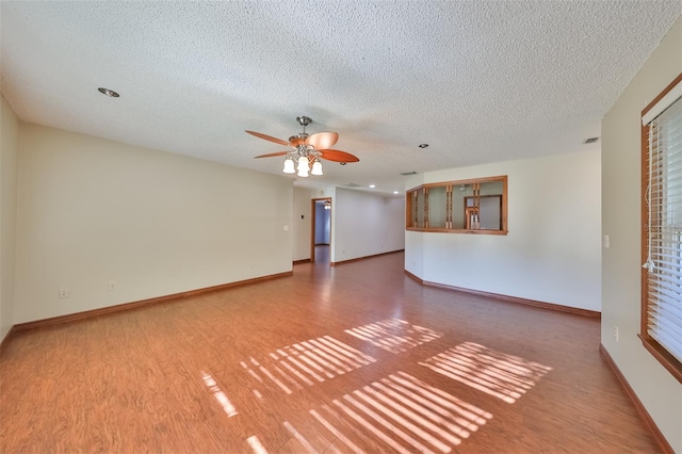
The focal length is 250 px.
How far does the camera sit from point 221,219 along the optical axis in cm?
461

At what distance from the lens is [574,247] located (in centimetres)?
358

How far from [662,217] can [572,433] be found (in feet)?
4.58

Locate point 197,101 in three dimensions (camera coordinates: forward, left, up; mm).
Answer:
(2238, 1304, 1139)

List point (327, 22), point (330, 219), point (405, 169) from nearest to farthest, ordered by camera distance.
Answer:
point (327, 22)
point (405, 169)
point (330, 219)

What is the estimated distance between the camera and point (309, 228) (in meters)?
7.89

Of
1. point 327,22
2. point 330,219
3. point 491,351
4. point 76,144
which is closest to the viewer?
point 327,22

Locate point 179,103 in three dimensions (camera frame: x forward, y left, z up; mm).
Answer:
(2283, 1499, 1142)

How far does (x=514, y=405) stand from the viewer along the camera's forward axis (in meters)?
1.73

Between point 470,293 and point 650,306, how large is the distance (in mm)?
3056

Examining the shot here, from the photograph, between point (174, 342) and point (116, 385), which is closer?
point (116, 385)

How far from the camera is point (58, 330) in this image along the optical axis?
9.29 feet

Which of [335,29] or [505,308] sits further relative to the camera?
[505,308]

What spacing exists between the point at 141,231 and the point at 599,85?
539 cm

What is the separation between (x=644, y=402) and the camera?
1593mm

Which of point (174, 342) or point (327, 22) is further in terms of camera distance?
point (174, 342)

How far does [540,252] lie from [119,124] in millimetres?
5922

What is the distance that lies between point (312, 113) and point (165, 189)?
2950 mm

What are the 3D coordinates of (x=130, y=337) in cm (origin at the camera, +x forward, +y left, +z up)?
(271, 232, -122)

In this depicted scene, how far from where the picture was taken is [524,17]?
128cm

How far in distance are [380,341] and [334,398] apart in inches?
38.7

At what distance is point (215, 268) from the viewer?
15.0 ft

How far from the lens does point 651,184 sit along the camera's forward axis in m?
1.54
